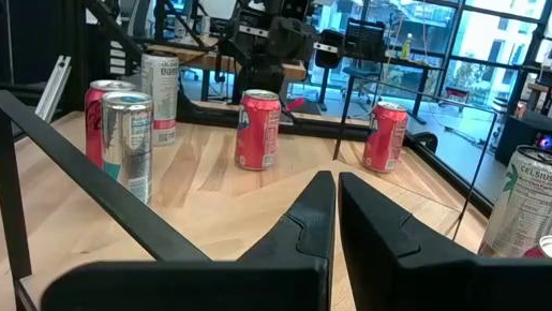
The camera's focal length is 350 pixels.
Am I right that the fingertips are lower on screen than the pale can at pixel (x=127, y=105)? Yes.
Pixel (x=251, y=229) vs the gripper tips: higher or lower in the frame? Pixel (x=251, y=229) is lower in the frame.
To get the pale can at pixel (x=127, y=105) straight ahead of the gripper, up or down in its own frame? In gripper coordinates, pointing straight at the pale can at pixel (x=127, y=105) requires the gripper to move down.
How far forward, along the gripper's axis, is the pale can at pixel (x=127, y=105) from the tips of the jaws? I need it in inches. Along the tool axis, the pale can at pixel (x=127, y=105) sits beyond the tool tip by 10.2 inches.
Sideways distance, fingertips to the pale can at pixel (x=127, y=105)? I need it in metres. The left/right displacement of the pale can at pixel (x=127, y=105) relative to the tool tip is 0.202 metres left.
